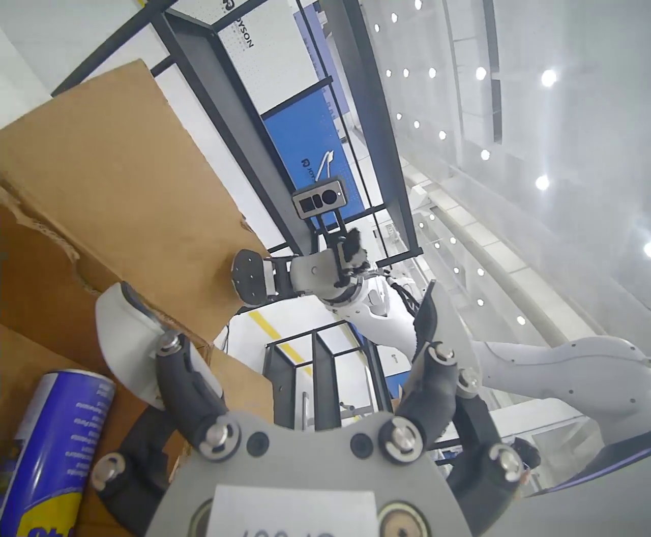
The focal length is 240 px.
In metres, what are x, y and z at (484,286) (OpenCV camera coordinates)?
(3.237, 0.243, 4.438)

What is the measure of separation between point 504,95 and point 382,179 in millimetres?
4281

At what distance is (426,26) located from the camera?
3613 mm

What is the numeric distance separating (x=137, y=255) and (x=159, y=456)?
0.184 meters

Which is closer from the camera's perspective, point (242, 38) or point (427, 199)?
point (242, 38)

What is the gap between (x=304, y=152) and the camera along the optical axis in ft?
8.681

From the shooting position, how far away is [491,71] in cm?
326.5

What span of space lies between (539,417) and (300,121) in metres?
4.638

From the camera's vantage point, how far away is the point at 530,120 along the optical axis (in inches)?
125.56

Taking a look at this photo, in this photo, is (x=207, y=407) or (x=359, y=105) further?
(x=359, y=105)

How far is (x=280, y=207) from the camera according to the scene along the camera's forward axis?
0.731 meters

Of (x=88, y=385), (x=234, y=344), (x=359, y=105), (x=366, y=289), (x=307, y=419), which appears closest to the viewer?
(x=88, y=385)

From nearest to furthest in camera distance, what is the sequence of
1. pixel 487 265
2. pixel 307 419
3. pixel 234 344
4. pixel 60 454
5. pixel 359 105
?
pixel 60 454 < pixel 359 105 < pixel 234 344 < pixel 307 419 < pixel 487 265

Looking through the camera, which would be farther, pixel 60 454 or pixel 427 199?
pixel 427 199

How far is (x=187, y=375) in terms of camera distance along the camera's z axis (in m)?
0.068

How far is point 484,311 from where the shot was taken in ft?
14.108

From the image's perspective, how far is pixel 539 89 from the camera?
9.369ft

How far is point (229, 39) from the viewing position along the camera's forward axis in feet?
6.557

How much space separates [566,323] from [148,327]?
18.081 ft

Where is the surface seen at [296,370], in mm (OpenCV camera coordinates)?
(-122, 836, 2073)

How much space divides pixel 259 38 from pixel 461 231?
177.04 inches

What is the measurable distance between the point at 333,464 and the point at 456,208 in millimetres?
5788

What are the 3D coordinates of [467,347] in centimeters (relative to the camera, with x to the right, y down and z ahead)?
(5.8, 2.8, 8.9)
